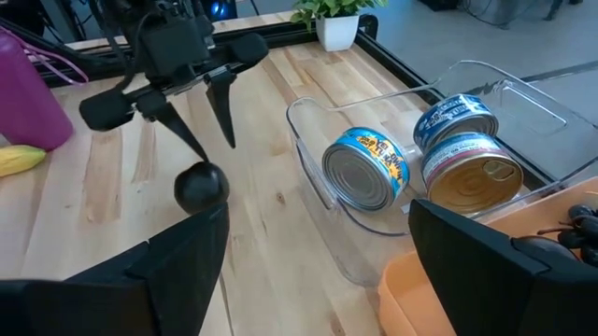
> Is the gripper's left side, from the camera's view, the side facing the dark round ball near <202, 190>?
yes
> Would swinging the camera left bring the dark round ball closer to the middle of the image?
yes
> Which vertical line of a 3x3 composition grid lies farther from the orange tray near <404, 271>: left or right?
left
> If each half of the frame held a separate inventory, which half's inventory, left or right, would contain the orange tray near <404, 271>?
right
